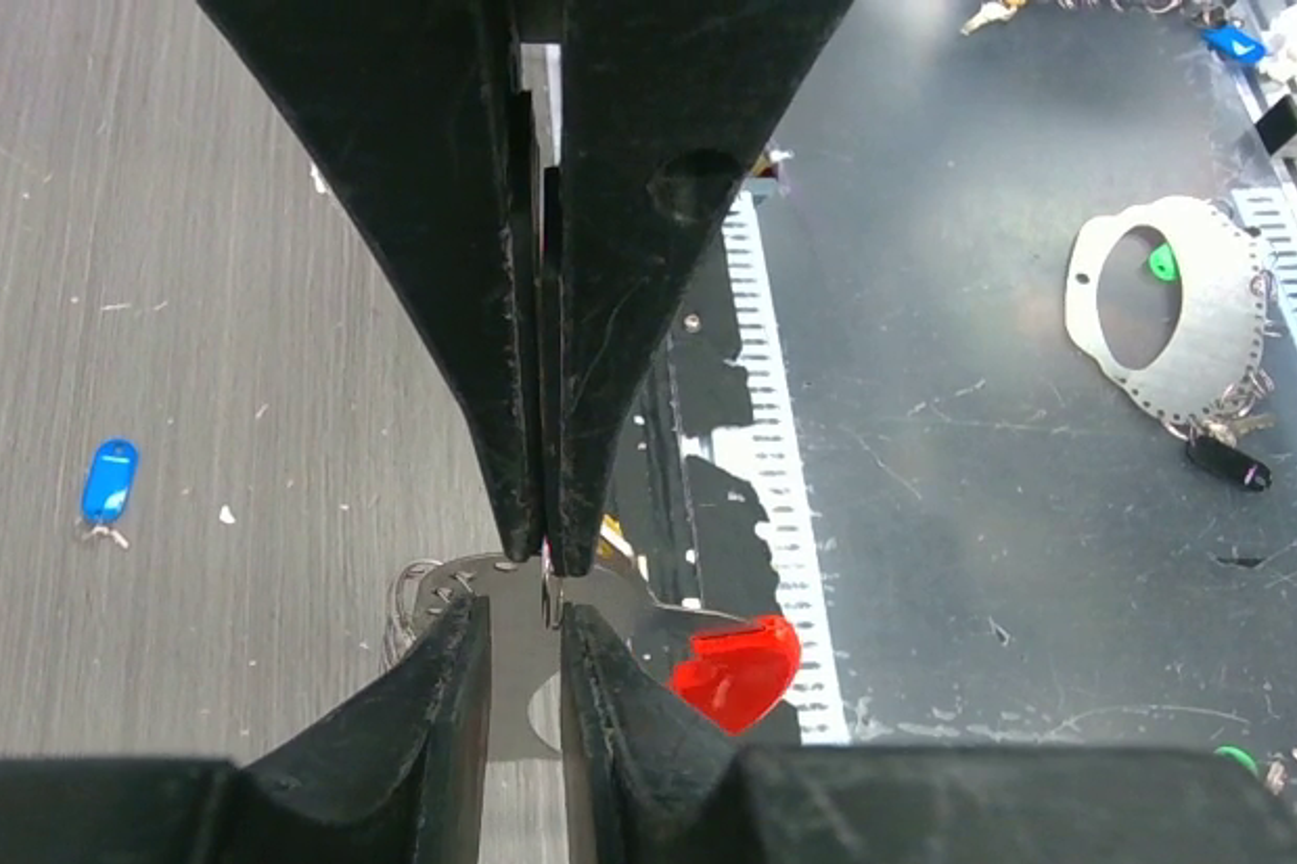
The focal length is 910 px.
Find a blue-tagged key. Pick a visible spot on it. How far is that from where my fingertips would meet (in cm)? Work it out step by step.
Where the fingertips would meet: pixel (519, 616), depth ~ 14.9 cm
Blue-tagged key: pixel (109, 482), depth ~ 48.7 cm
Ahead = object depth - fingertip depth = 48.7 - 14.9 = 33.8 cm
Right of the fingertips ~ -22.7 cm
Down from the fingertips ~ -3.2 cm
Straight-line distance = sqrt(ahead**2 + right**2 + down**2) = sqrt(33.8**2 + (-22.7)**2 + (-3.2)**2) = 40.8 cm
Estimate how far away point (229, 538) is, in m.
0.483
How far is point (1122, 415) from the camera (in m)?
0.541
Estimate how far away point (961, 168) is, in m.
0.607
